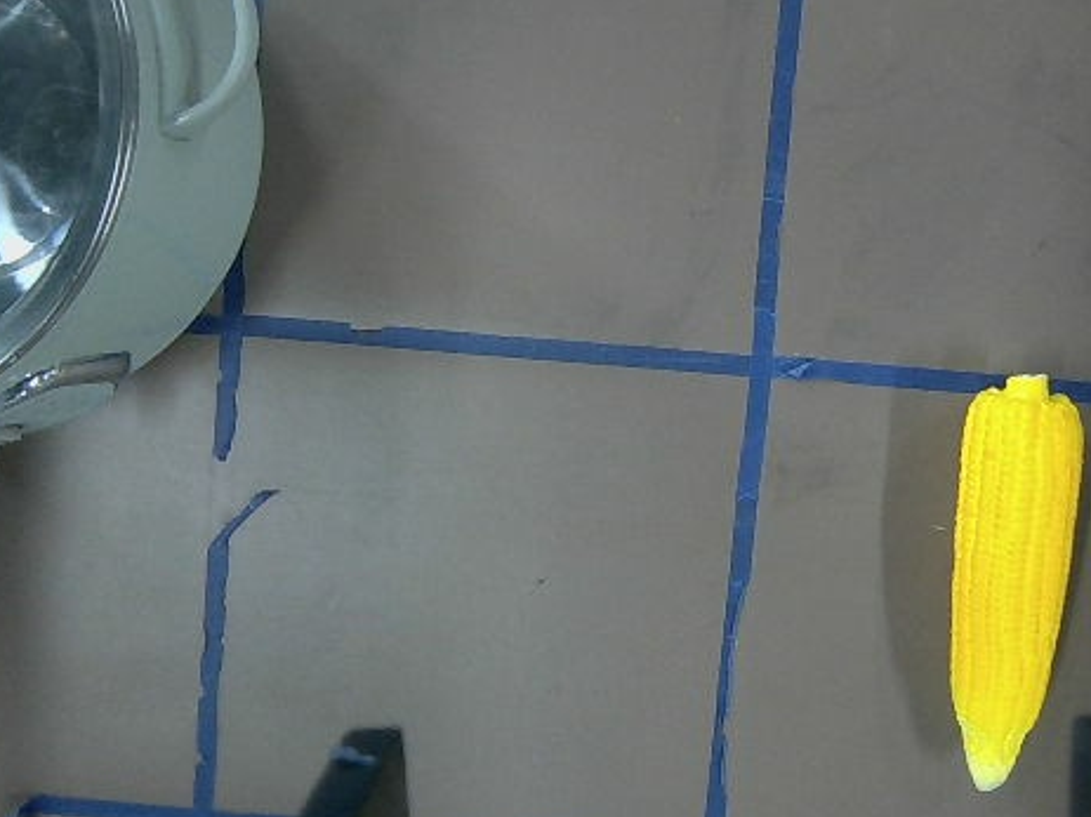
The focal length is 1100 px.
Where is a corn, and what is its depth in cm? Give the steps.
Pixel: (1026, 439)
Edges: (988, 790), (1030, 376)
Apparent size = √((1030 - 988)² + (790 - 376)²) = 416 px
Physical size ≈ 18.6 cm
Distance = focal length × physical size / apparent size = 1100 × 18.6 / 416 = 49.2 cm
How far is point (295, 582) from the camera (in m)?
0.508
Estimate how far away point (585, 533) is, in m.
0.505
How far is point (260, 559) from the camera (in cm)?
50.7
